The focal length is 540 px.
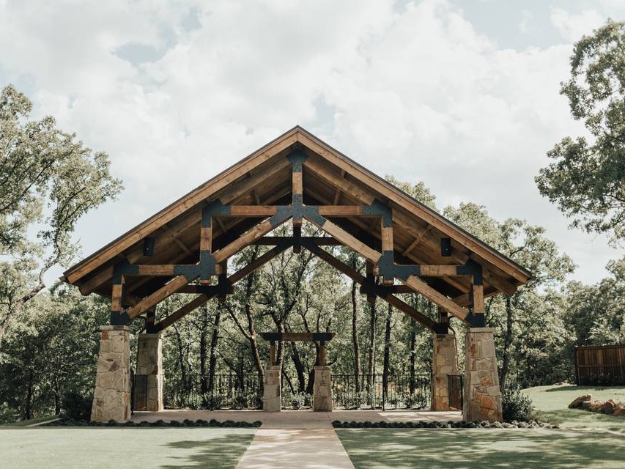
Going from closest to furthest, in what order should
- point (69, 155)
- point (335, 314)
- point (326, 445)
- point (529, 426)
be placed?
point (326, 445) → point (529, 426) → point (69, 155) → point (335, 314)

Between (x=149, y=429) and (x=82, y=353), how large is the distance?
22.0 m

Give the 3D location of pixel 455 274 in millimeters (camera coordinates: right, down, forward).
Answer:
(3290, 920, 12486)

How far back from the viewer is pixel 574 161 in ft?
61.2

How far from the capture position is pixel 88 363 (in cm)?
3063

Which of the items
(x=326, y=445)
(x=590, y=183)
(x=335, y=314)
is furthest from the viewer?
(x=335, y=314)

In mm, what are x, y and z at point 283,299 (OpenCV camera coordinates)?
(-1450, 3276, 27110)

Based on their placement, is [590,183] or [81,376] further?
[81,376]

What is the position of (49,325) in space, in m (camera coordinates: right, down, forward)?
(-15.05, 5.22, 30.30)

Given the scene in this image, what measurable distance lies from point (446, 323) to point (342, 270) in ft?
12.5

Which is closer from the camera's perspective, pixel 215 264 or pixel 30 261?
pixel 215 264

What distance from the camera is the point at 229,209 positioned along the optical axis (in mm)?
12620

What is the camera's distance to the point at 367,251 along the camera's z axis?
12.3 metres

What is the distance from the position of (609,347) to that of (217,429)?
66.5ft

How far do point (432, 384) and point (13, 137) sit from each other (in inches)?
727

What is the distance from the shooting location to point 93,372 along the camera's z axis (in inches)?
1233

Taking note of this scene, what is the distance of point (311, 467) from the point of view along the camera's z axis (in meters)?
6.92

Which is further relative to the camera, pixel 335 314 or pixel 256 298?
pixel 335 314

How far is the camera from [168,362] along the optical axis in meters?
33.9

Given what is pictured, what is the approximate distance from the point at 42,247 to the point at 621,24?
24.0 metres

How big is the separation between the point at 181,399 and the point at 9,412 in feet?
72.8

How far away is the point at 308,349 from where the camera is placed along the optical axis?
32.5 meters

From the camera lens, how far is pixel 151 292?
648 inches
